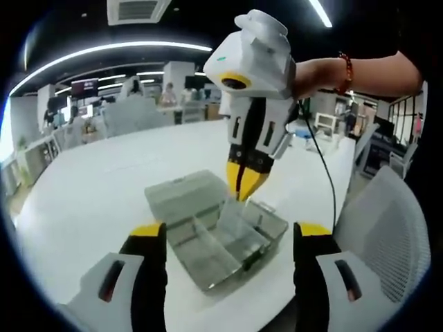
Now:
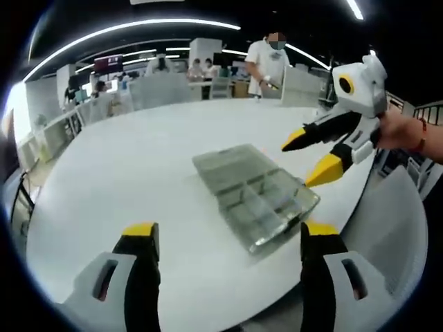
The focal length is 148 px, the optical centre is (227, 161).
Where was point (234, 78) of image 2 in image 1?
[207, 101]
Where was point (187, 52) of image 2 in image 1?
[162, 76]
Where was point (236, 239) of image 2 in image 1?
[189, 278]
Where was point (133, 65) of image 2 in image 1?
[109, 90]
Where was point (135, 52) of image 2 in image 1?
[111, 76]
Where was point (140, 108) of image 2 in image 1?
[113, 134]
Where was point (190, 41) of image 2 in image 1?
[164, 64]
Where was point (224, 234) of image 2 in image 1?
[176, 272]
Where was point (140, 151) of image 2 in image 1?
[103, 182]
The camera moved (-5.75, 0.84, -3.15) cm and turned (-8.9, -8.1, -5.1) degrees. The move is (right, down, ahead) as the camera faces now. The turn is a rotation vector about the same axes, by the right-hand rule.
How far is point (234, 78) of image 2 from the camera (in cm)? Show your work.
In image 1: (207, 101)
Lens distortion: too large to triangulate
Depth ≈ 373.5 cm
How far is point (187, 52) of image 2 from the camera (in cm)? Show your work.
In image 1: (162, 76)
Lens distortion: too large to triangulate
Depth ≈ 369.7 cm
